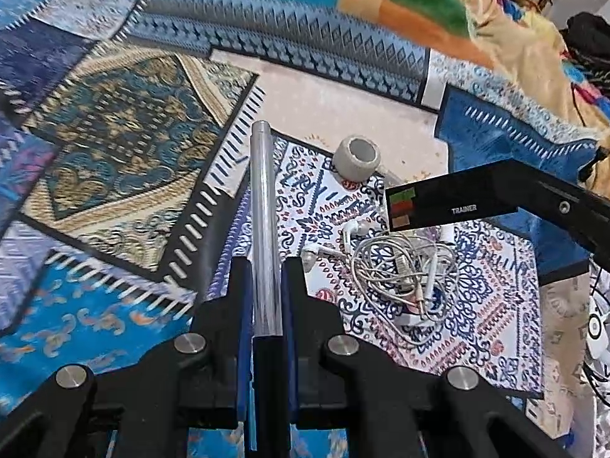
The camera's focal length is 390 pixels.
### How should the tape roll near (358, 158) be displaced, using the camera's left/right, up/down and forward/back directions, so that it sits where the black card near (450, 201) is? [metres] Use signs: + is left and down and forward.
-0.009, 0.027, -0.162

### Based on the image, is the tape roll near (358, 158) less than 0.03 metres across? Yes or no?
No.

